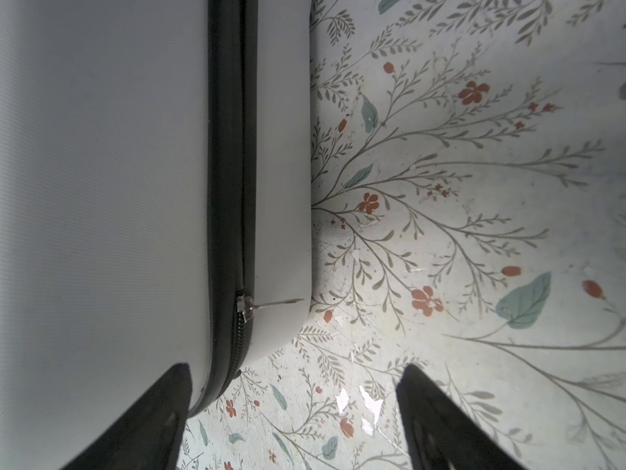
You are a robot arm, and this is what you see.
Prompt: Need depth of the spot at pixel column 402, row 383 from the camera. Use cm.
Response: About 9.8 centimeters.

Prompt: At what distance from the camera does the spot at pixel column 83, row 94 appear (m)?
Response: That's 0.090 meters.

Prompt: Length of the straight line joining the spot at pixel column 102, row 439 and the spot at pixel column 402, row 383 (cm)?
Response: Somewhere around 9.0 centimeters.

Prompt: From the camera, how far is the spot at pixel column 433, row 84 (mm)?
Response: Estimated at 183 millimeters.

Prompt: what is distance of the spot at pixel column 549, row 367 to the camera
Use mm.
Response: About 147 millimeters from the camera.

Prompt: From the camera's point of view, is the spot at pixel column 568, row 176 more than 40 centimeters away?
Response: No

